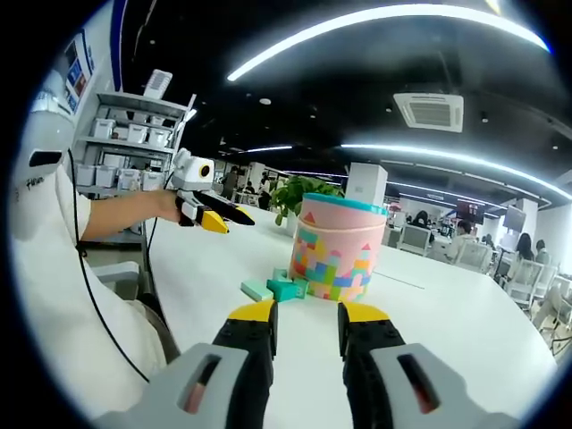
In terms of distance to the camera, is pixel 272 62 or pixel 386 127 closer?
pixel 272 62

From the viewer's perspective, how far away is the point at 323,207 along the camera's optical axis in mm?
351

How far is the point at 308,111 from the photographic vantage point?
320.3 centimetres

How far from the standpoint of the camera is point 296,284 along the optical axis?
1.112 ft

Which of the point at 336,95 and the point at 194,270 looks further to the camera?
the point at 336,95

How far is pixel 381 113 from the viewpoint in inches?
103.47

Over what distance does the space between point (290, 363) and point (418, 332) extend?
240mm

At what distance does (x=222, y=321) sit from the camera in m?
0.222

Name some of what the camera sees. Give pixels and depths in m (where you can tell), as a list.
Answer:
- bucket [340,258]: 0.344 m
- blocks [277,289]: 0.319 m
- plant [299,197]

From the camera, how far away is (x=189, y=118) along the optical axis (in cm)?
384.9

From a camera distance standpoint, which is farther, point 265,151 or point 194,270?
point 265,151

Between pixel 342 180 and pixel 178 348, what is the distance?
18.827ft

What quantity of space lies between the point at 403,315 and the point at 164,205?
53.6 cm

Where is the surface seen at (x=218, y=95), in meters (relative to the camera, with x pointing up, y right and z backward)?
(2.445, -1.629, -2.882)

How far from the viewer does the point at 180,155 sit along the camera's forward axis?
0.946ft

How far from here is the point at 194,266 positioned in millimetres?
365

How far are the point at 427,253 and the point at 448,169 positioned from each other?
3231 mm

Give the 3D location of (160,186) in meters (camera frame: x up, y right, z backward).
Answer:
(0.401, -1.769, -1.865)
